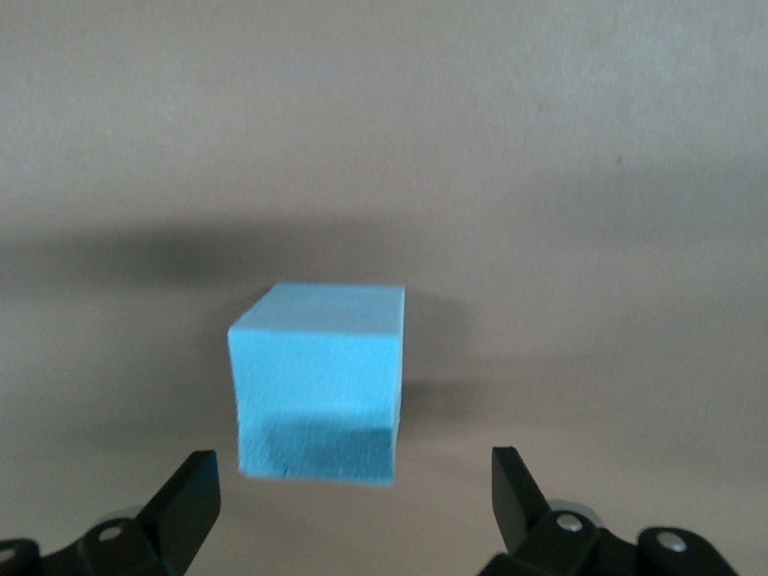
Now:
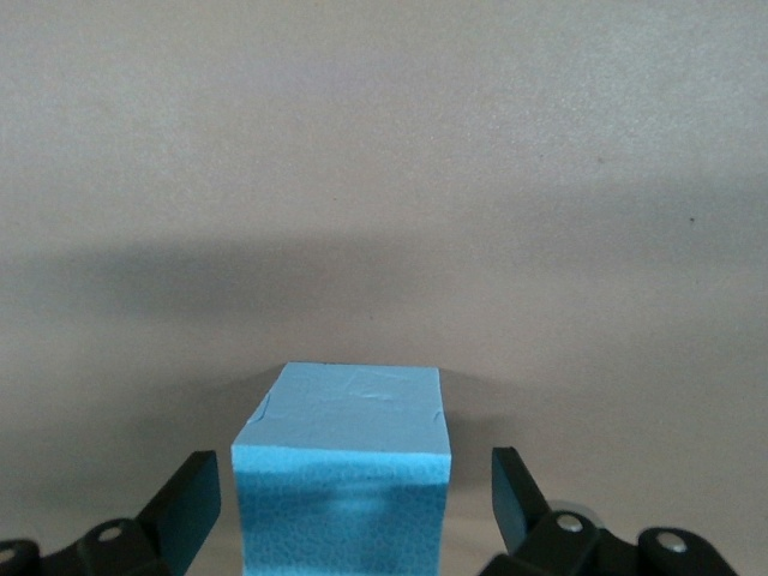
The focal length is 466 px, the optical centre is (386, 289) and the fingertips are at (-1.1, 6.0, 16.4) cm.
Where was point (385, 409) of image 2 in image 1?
[354, 312]
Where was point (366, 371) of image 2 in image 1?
[343, 288]
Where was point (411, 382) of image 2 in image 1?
[381, 294]
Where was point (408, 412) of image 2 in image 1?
[372, 314]
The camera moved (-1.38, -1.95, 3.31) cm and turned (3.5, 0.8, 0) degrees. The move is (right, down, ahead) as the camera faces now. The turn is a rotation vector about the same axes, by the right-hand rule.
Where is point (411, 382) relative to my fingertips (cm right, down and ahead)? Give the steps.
Same point in image 1: (381, 294)
Lens distortion: small
Without the rotation = (381, 294) rotated by (-3.5, -0.8, 0) degrees = (374, 323)
Disparity in y = 323 − 382 = -59 px
Pixels from centre = 323 − 289 = 34 px
Depth = (focal length × move down − pixels from centre × move ahead) / disparity = (466 × (-1.95) − 34 × 3.31) / (-59) = (-908.7 − 112.54) / (-59) = -1021.24 / (-59) = 17.3 cm
Right of the camera = (x − centre x) × depth / focal length = (411 − 386) × 17.3 / 466 = 0.9 cm
Down from the camera = (y − centre y) × depth / focal length = (382 − 289) × 17.3 / 466 = 3.5 cm
From the fingertips = (right, down, depth) − fingertips = (0.9, 3.5, 17.3) − (-1.1, 6.0, 16.4) = (2.0, -2.5, 0.9) cm
Is that point where the fingertips would close? no
